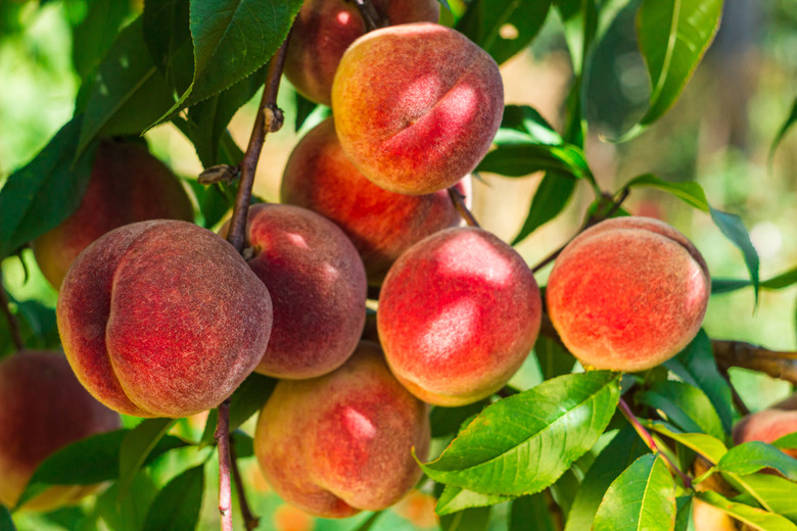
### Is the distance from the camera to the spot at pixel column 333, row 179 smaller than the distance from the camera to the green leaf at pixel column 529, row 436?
No

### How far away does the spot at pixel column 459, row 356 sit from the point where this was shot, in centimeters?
About 37.9 cm.

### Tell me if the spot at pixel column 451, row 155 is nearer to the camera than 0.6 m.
Yes

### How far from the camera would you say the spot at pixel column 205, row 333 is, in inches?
Close to 12.9 in.

